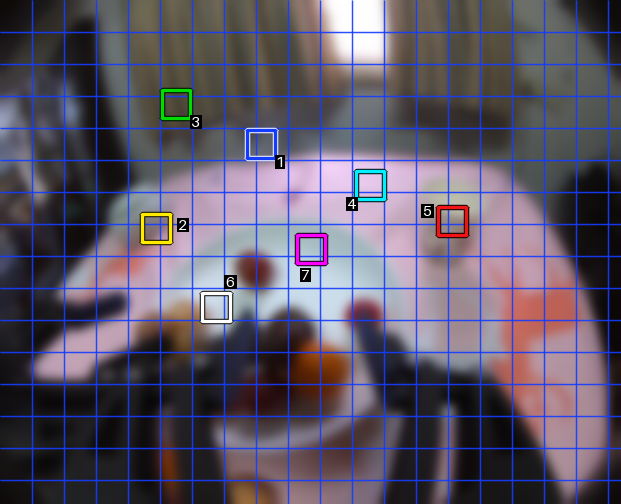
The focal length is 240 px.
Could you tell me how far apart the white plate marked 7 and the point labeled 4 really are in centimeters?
17
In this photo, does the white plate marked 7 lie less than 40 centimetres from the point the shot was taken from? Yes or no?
yes
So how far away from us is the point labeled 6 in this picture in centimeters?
25
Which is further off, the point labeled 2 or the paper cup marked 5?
point labeled 2
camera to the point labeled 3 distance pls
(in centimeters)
74
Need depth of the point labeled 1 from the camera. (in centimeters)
92
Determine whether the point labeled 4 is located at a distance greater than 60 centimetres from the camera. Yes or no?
no
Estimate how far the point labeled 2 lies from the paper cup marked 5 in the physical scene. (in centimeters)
45
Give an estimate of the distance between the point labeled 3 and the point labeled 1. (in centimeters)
43
